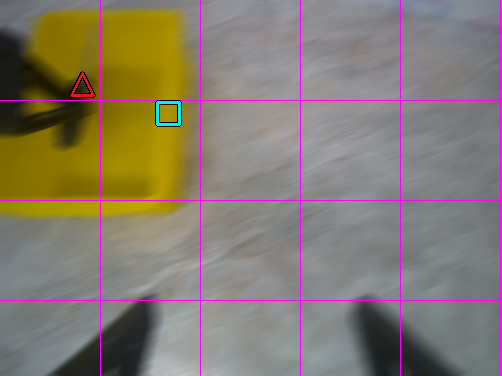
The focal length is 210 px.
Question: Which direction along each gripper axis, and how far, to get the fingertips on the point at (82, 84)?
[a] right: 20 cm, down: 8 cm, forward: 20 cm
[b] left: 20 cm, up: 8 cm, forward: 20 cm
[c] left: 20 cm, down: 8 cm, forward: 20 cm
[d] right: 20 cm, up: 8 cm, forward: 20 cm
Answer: [b]

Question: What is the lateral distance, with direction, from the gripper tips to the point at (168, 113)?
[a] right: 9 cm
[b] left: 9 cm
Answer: [b]

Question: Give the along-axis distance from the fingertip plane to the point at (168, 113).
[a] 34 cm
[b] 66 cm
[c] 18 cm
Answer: [c]

